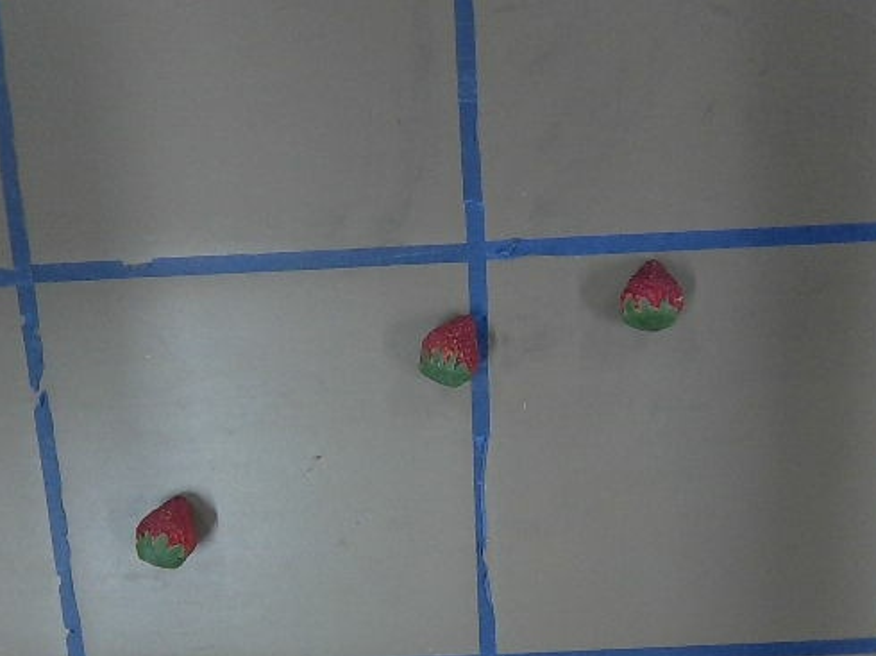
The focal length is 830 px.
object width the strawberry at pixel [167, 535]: 3.0 centimetres.
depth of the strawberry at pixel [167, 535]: 44.5 centimetres.
